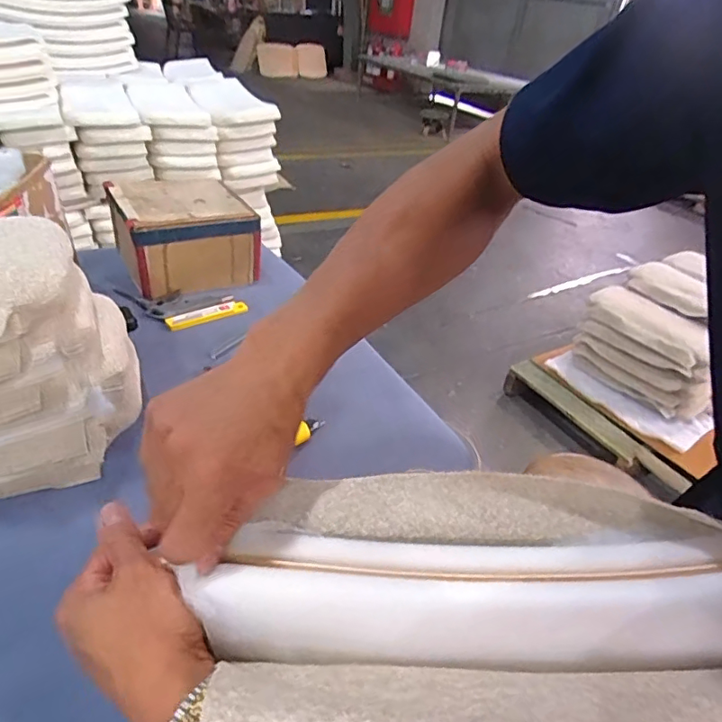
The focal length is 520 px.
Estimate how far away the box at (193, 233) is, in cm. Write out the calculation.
Edge pixels: (115, 240), (261, 240)
True span ≈ 26.3 cm
Apparent span = 261 − 115 = 146 px
Distance from the camera = focal length × true span ÷ apparent span = 520 × 26.3 ÷ 146 = 93.7 cm
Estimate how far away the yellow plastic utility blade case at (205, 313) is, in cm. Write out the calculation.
Edge pixels: (166, 325), (246, 304)
True span ≈ 13.5 cm
Apparent span = √((246 − 166)² + (325 − 304)²) = 83 px
Distance from the camera = focal length × true span ÷ apparent span = 520 × 13.5 ÷ 83 = 84.6 cm
